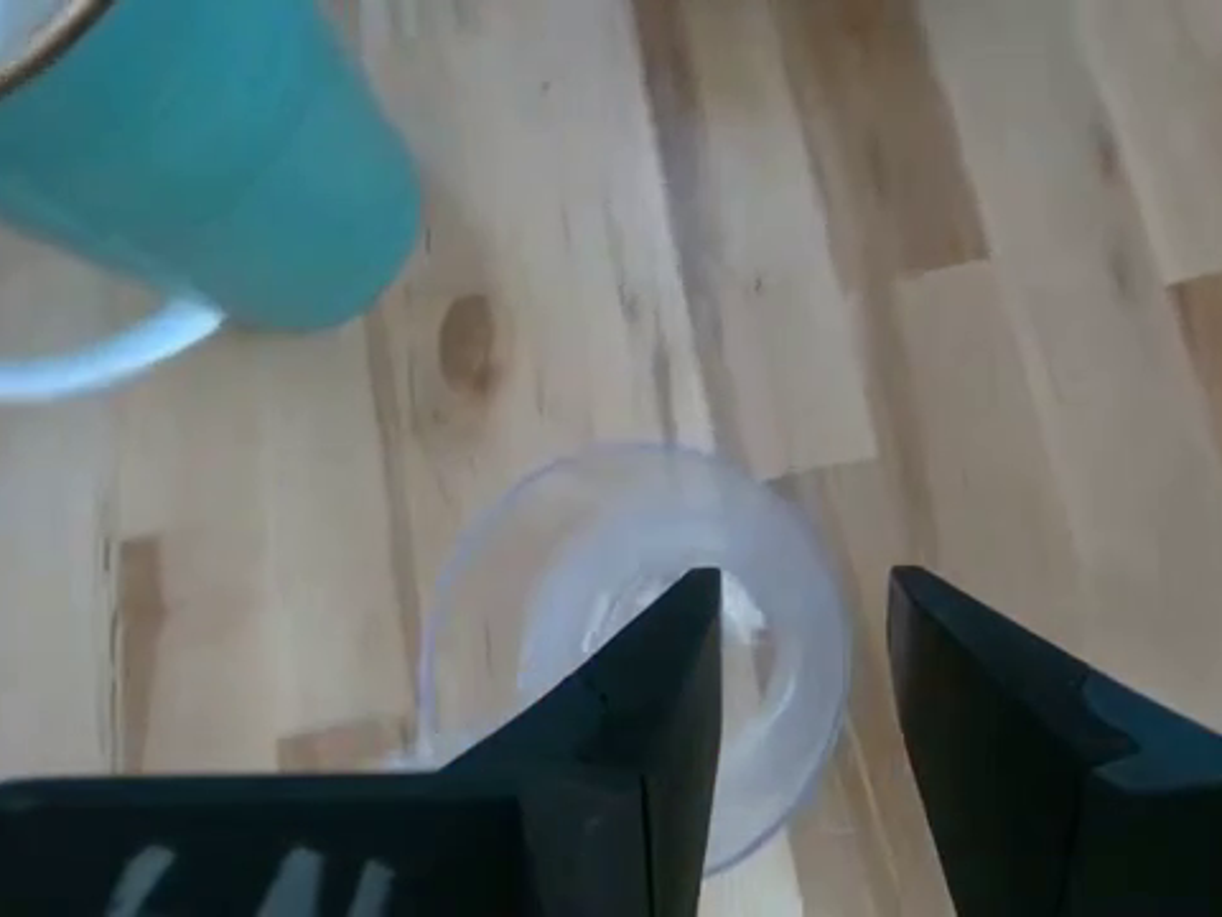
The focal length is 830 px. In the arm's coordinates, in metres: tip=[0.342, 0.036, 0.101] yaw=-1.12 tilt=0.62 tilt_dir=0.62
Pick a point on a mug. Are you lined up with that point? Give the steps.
Mug: pixel (174, 138)
Spot straight below the gripper: (828, 634)
Offset right in the picture: about -0.126 m
Offset up in the picture: about 0.093 m
Picture right, in the arm's axes = (cos(yaw), sin(yaw)) = (cos(-1.12), sin(-1.12)) = (0.436, -0.900)
Picture up, in the arm's axes = (-sin(yaw), cos(yaw)) = (0.900, 0.436)
Move = offset right * picture right + offset up * picture up = -0.126 * (0.436, -0.900) + 0.093 * (0.900, 0.436) = (0.029, 0.154) m
Goal = tip + move = (0.342, 0.036) + (0.029, 0.154) = (0.371, 0.190) m
Length of the move = sqrt(0.029^2 + 0.154^2) = 0.157 m
Lined up (within 0.02 m)? 0.157 >= 0.02, so no
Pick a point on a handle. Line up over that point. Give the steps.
Handle: pixel (67, 373)
Spot straight below the gripper: (828, 634)
Offset right in the picture: about -0.177 m
Offset up in the picture: about 0.059 m
Picture right, in the arm's axes = (cos(yaw), sin(yaw)) = (cos(-1.12), sin(-1.12)) = (0.436, -0.900)
Picture up, in the arm's axes = (-sin(yaw), cos(yaw)) = (0.900, 0.436)
Move = offset right * picture right + offset up * picture up = -0.177 * (0.436, -0.900) + 0.059 * (0.900, 0.436) = (-0.024, 0.185) m
Goal = tip + move = (0.342, 0.036) + (-0.024, 0.185) = (0.318, 0.221) m
Length of the move = sqrt((-0.024)^2 + 0.185^2) = 0.187 m
Lined up before moving (within 0.02 m)? 0.187 >= 0.02, so no
